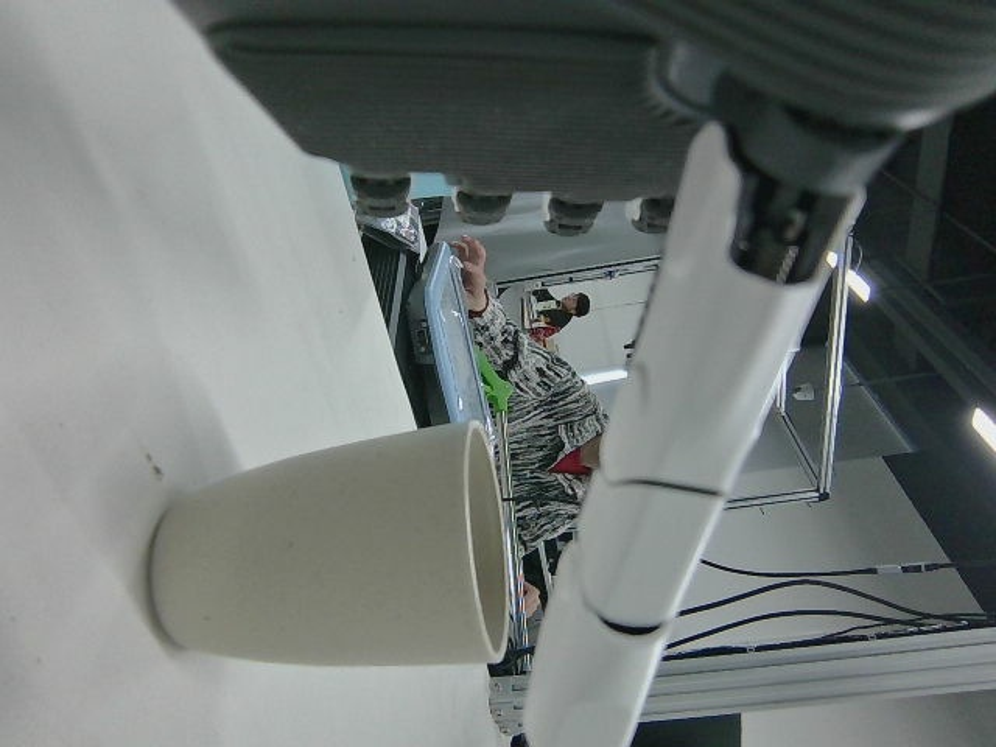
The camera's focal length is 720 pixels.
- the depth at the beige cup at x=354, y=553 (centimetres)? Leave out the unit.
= 20.8
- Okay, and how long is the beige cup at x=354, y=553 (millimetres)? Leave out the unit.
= 122
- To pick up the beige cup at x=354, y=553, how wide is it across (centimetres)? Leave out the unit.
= 6.6
